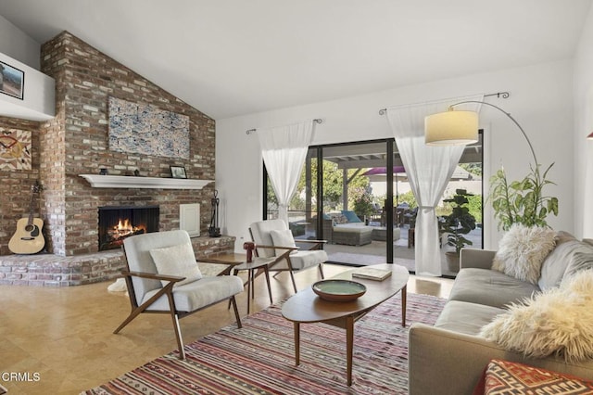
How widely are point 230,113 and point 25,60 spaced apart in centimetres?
308

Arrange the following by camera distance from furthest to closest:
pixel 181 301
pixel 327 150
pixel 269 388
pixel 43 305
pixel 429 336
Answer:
pixel 327 150
pixel 43 305
pixel 181 301
pixel 269 388
pixel 429 336

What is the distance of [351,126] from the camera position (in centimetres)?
527

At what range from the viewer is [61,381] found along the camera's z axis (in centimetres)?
209

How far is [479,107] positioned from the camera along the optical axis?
4305 millimetres

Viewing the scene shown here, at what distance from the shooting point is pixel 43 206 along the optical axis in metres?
4.93

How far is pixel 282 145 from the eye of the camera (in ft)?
19.3

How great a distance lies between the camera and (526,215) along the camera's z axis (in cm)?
361

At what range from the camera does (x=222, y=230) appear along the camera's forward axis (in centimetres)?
670

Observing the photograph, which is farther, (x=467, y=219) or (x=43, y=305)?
(x=467, y=219)

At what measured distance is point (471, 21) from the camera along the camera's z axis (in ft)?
11.2

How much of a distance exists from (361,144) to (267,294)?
9.02 ft

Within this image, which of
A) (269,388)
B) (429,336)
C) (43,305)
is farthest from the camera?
(43,305)

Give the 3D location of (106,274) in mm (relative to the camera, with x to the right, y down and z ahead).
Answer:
(-2555, 1038, 4566)

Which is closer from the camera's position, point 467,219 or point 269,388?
point 269,388

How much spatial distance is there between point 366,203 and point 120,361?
3894 mm

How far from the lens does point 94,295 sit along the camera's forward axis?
152 inches

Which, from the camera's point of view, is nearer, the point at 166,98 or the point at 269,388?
the point at 269,388

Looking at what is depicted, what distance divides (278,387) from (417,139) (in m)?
3.72

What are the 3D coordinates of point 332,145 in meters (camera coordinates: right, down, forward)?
(0.58, -0.86, 5.57)

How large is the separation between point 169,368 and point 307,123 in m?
4.24

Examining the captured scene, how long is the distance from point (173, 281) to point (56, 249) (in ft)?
11.0

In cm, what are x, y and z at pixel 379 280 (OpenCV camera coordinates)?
(67, 67, 277)
